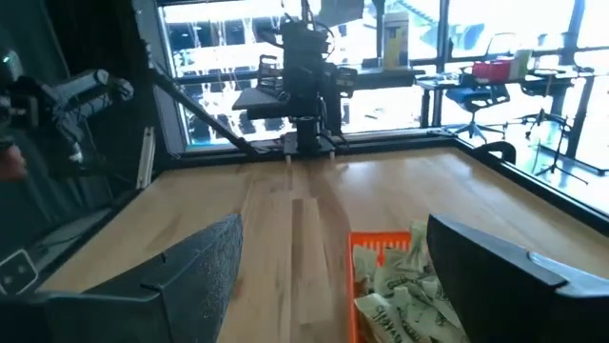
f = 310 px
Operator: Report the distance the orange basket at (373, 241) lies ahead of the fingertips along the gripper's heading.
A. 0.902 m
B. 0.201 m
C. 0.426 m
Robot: B
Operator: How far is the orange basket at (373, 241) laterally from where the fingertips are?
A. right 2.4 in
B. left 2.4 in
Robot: A
